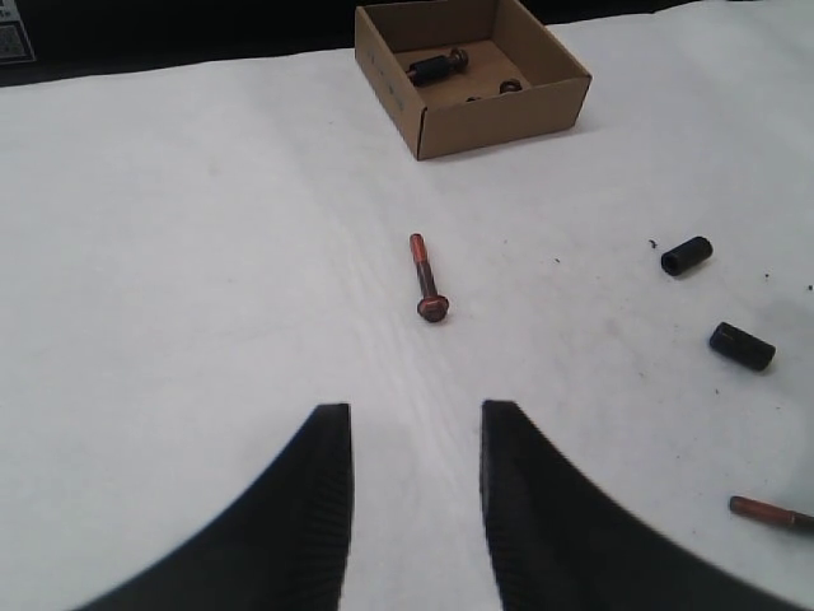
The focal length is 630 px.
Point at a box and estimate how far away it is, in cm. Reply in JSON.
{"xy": [503, 121], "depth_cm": 49.6}
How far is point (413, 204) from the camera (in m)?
0.463
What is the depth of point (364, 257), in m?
0.424
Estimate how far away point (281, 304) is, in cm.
39.1
